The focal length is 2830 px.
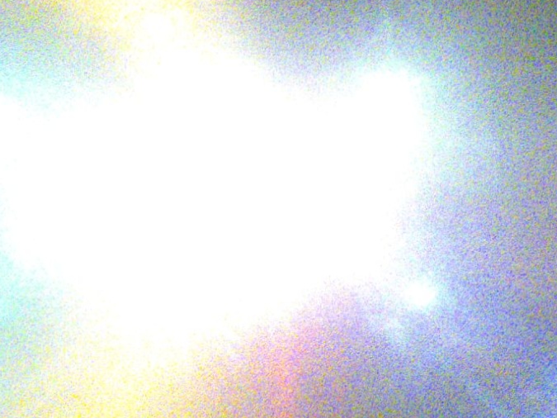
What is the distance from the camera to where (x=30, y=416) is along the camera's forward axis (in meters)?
20.5

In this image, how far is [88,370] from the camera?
2606 centimetres

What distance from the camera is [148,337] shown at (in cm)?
3252

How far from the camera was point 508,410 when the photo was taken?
71.4 feet

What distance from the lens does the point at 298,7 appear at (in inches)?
2001

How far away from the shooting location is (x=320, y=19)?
167 feet

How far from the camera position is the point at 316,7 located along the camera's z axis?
50.9m
